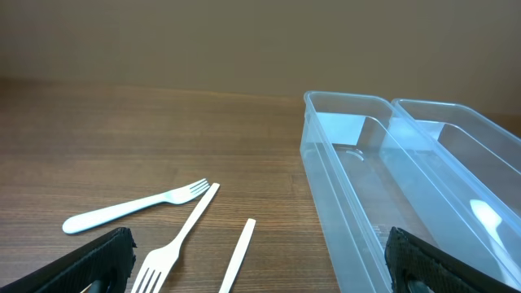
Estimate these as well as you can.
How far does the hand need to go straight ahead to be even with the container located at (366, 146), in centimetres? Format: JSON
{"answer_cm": 33.4}

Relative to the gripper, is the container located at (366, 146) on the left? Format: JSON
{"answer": false}

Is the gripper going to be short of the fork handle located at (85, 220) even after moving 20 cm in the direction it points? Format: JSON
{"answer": false}

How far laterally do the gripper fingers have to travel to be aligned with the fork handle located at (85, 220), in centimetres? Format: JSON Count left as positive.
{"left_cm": 18.8}

